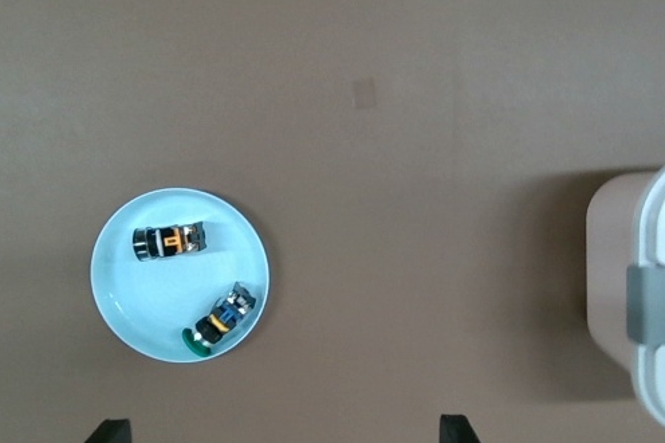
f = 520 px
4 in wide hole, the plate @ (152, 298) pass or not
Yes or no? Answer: no
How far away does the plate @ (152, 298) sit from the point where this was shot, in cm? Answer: Its depth is about 56.2 cm.
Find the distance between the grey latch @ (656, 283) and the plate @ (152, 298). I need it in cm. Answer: approx 47.4 cm
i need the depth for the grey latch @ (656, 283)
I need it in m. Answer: That's 0.403 m.
